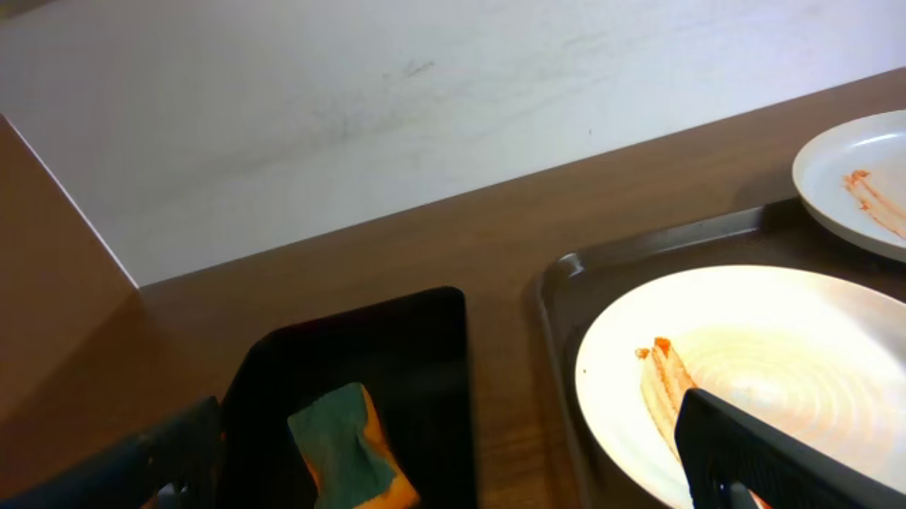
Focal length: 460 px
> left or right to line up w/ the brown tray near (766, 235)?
right
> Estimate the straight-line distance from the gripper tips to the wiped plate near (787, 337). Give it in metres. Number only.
0.279
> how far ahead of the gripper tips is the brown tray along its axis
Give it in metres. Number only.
0.266
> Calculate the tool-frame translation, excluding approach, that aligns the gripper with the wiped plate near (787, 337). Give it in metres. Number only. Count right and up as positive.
[0.206, -0.097]
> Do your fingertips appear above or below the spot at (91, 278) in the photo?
below
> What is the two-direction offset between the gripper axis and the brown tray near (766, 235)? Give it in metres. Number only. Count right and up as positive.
[0.251, -0.075]
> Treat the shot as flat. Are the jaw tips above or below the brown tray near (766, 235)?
below
